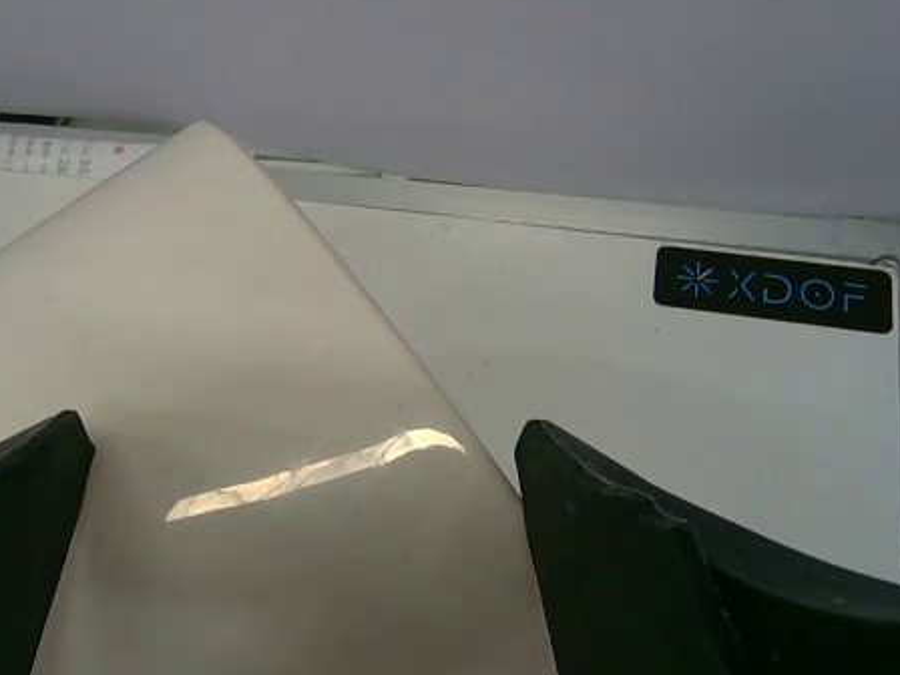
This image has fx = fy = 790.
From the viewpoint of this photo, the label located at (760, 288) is 0.398 metres away.
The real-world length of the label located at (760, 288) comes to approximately 0.113 metres.
